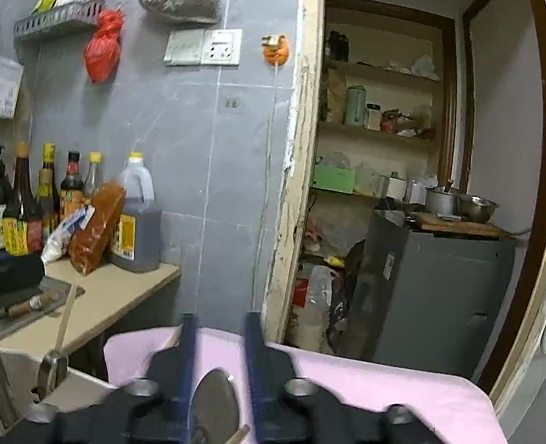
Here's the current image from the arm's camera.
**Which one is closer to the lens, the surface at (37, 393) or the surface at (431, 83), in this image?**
The surface at (37, 393).

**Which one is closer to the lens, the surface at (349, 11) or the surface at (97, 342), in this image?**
The surface at (97, 342).

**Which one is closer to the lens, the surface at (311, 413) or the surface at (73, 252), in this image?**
The surface at (311, 413).

